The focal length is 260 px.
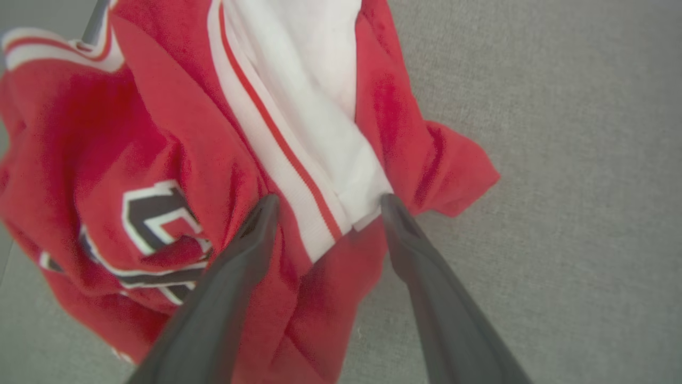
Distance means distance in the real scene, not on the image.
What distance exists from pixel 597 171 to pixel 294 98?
180 mm

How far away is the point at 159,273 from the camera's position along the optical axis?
0.311ft

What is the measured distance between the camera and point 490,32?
0.163m

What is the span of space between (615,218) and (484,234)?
0.277ft

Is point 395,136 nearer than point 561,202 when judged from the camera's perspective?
Yes

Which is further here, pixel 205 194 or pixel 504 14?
pixel 504 14

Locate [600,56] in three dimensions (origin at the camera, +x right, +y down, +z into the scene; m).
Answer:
(0.179, -0.088, 0.166)

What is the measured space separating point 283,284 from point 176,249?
42mm

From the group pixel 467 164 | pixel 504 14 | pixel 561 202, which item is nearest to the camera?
pixel 467 164

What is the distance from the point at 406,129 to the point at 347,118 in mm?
27

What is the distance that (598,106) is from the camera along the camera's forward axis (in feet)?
0.515

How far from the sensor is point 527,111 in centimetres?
15.3

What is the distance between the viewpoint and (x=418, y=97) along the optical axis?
151mm

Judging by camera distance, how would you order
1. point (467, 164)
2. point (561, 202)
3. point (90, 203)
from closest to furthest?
point (90, 203), point (467, 164), point (561, 202)

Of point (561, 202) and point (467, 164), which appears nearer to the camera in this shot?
point (467, 164)

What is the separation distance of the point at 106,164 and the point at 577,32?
28.1cm

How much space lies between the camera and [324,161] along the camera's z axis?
105mm

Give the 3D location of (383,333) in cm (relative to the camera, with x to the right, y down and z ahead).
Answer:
(2.3, 7.6, 13.2)

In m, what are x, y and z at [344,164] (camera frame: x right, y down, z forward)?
(0.003, -0.008, 0.105)

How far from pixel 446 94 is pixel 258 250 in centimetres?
13.6

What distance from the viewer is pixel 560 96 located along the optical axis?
0.156 meters

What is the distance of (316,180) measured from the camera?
0.104 meters

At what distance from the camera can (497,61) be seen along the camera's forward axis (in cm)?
15.9
